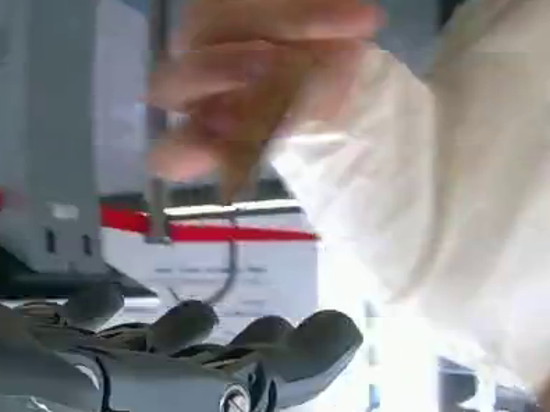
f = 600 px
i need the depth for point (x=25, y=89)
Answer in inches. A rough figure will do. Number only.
43

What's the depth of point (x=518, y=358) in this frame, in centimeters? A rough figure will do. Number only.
65

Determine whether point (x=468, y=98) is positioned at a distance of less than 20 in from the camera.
No.

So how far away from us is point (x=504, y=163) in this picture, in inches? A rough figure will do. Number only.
24

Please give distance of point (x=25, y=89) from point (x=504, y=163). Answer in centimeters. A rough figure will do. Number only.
87

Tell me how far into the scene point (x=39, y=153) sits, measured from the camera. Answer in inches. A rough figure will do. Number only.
44

